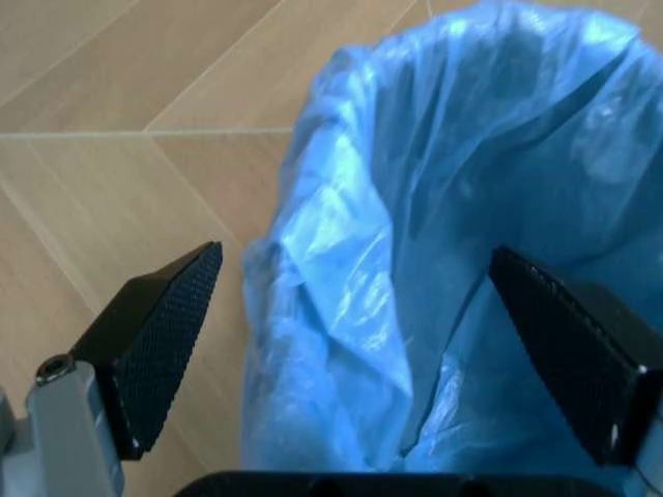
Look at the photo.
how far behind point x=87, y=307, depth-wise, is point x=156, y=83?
8.8 cm

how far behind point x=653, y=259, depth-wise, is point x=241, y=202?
21.6 cm

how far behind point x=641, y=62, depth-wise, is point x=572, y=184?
3.9 cm

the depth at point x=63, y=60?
43.7 cm

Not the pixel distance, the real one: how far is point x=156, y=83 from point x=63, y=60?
12.3 cm

